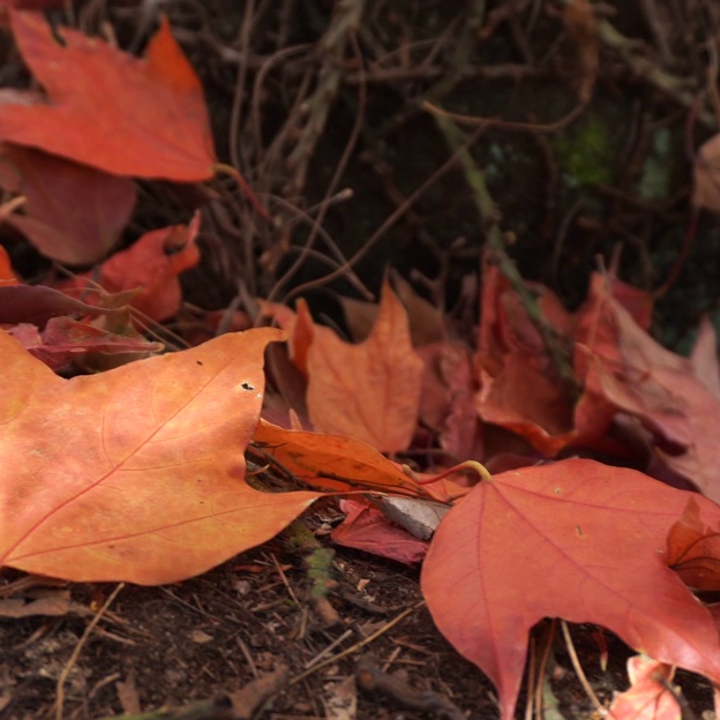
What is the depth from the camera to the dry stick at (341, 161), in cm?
47.7
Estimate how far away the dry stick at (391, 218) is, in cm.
49.6
